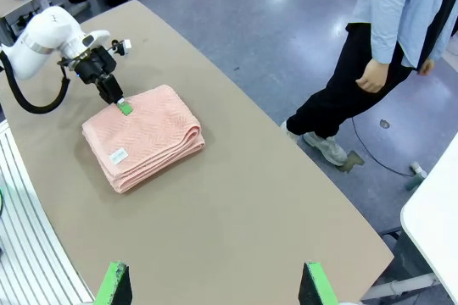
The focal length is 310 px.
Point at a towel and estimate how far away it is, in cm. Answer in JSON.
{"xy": [136, 144], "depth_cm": 67.9}
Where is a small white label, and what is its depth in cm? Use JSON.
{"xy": [119, 154], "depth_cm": 66.7}
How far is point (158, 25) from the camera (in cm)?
91.8
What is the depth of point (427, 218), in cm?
68.2
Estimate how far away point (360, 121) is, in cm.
181.0
